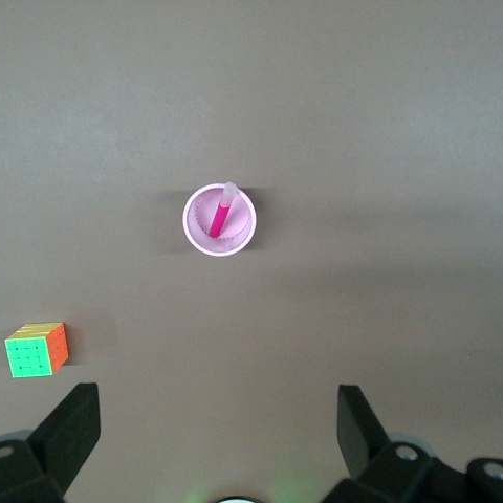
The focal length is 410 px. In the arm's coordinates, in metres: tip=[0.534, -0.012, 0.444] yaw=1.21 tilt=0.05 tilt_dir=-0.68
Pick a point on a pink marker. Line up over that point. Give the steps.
Pink marker: at (221, 214)
Where the gripper would land: (242, 256)
Offset right in the image ≈ -0.024 m
Offset up in the image ≈ 0.066 m
Image right, in the arm's axes = (cos(yaw), sin(yaw)) = (cos(1.21), sin(1.21)) = (0.353, 0.936)
Image up, in the arm's axes = (-sin(yaw), cos(yaw)) = (-0.936, 0.353)
Move = offset right × image right + offset up × image up = -0.024 × (0.353, 0.936) + 0.066 × (-0.936, 0.353) = (-0.070, 0.001) m
Goal = tip + move = (0.534, -0.012) + (-0.070, 0.001) = (0.464, -0.011) m
Length of the move = √((-0.070)² + 0.001²) = 0.070 m
Already lined up (within 0.02 m)? 0.070 ≥ 0.02, so no
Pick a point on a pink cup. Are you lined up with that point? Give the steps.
Pink cup: at (191, 225)
Where the gripper would land: (242, 256)
Offset right in the image ≈ -0.063 m
Offset up in the image ≈ 0.052 m
Image right, in the arm's axes = (cos(yaw), sin(yaw)) = (cos(1.21), sin(1.21)) = (0.353, 0.936)
Image up, in the arm's axes = (-sin(yaw), cos(yaw)) = (-0.936, 0.353)
Move = offset right × image right + offset up × image up = -0.063 × (0.353, 0.936) + 0.052 × (-0.936, 0.353) = (-0.071, -0.041) m
Goal = tip + move = (0.534, -0.012) + (-0.071, -0.041) = (0.463, -0.053) m
Length of the move = √((-0.071)² + (-0.041)²) = 0.082 m
Lined up (within 0.02 m)? 0.082 ≥ 0.02, so no
